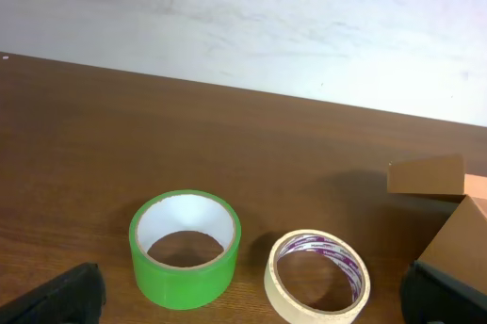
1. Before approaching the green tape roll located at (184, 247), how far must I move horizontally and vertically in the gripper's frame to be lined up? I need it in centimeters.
7.0 centimeters to the left / 12.1 centimeters down
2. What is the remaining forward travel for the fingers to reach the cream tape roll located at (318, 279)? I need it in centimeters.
approx. 14.1 centimeters
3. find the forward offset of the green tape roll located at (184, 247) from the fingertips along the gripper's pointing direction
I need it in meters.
approx. 0.158 meters
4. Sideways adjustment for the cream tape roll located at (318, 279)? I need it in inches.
2.2 inches to the right
